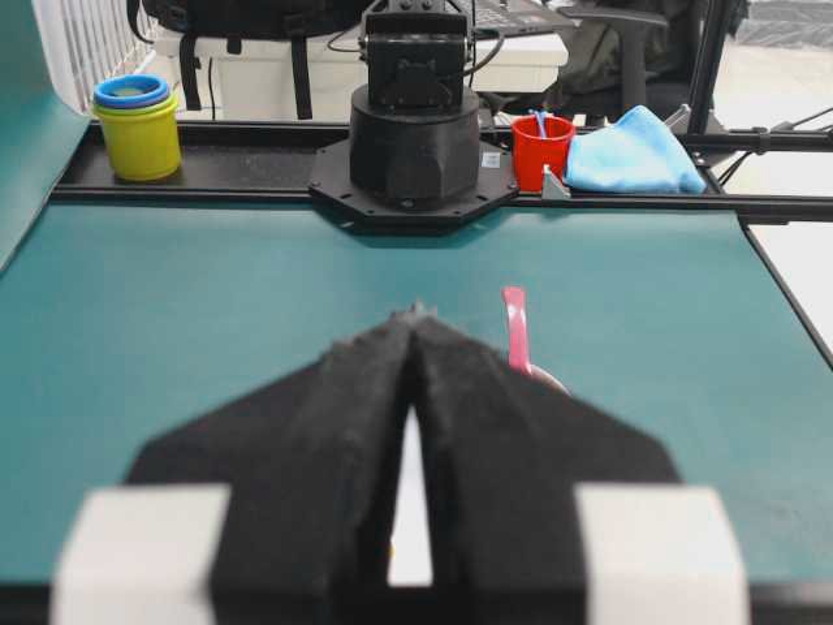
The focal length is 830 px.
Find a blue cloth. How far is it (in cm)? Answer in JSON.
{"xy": [634, 155], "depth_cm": 84.0}
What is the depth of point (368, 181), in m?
0.747
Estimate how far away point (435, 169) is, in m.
0.729
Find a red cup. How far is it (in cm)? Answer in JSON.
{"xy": [543, 149], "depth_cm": 79.5}
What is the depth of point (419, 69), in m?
0.707
